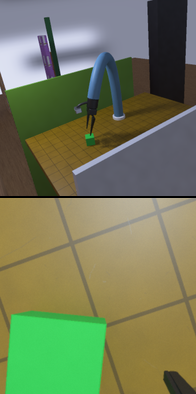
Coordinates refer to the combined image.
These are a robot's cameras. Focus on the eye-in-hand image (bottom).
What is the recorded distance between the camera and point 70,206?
0.682 ft

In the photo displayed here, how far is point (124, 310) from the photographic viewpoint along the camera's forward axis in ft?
0.68

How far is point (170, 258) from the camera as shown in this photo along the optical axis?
0.21m

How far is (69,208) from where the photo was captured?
0.21m
